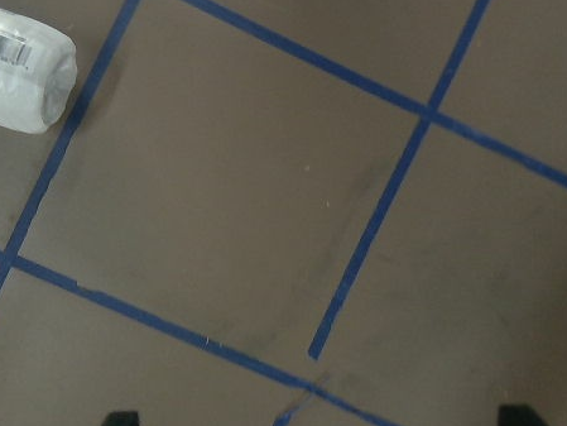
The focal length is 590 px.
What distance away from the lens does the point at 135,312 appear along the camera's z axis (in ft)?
1.478

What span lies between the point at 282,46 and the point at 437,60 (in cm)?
12.2

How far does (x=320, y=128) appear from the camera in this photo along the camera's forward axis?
1.496ft

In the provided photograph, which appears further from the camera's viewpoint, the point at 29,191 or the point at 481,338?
the point at 481,338

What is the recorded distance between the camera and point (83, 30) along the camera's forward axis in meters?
0.437

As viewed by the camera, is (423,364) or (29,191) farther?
(423,364)

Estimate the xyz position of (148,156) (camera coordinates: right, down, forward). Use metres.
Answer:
(-0.103, -0.043, 0.445)

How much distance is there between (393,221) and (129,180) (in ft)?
0.681

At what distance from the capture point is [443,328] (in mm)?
473

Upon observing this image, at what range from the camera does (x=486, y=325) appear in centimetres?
47.6

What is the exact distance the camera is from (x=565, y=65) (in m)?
0.471

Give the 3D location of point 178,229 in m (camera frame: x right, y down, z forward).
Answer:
(-0.081, 0.013, 0.450)

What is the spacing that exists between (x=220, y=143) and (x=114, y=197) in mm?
91

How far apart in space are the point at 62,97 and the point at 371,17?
0.240m

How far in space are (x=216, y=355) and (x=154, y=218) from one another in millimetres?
118

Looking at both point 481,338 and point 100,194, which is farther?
point 481,338

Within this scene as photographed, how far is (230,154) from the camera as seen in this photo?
17.75 inches

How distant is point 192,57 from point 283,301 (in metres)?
0.201

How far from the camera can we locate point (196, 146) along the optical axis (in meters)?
0.448

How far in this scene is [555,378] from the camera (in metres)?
0.483

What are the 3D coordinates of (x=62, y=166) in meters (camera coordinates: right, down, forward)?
(-0.167, -0.035, 0.440)
